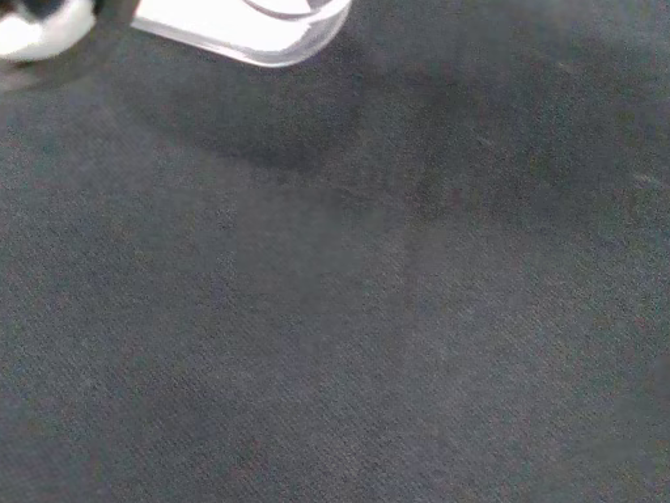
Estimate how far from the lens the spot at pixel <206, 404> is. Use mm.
137 mm
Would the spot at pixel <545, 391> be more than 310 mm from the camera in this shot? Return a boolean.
False
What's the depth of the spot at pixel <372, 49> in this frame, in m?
0.178 m
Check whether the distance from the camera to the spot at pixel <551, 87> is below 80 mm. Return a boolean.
False
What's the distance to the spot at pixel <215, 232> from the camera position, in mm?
153 mm
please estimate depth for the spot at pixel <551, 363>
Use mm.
146 mm
